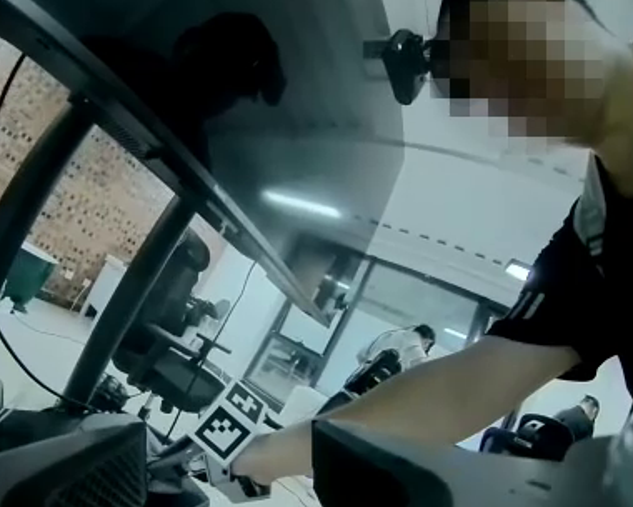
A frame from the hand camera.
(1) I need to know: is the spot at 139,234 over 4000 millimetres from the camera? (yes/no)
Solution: no
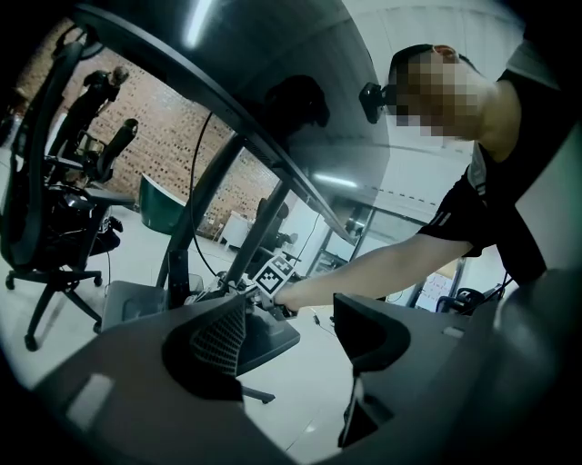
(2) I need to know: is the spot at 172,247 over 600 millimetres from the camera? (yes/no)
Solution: no
